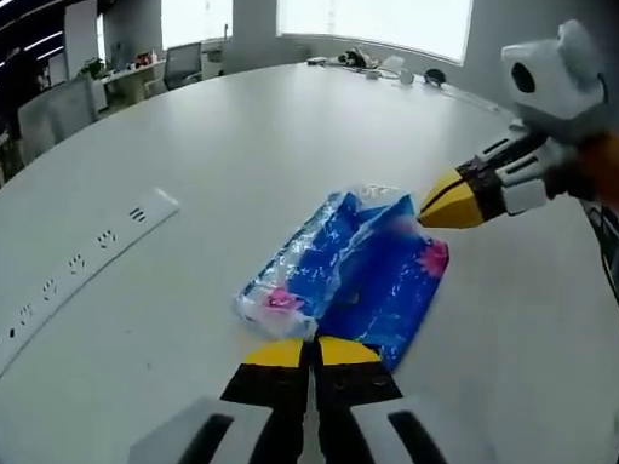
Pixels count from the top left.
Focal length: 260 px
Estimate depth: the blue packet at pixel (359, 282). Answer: 14.7 centimeters
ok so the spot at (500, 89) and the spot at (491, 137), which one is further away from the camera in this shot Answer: the spot at (500, 89)
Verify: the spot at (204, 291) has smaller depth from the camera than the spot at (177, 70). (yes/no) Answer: yes
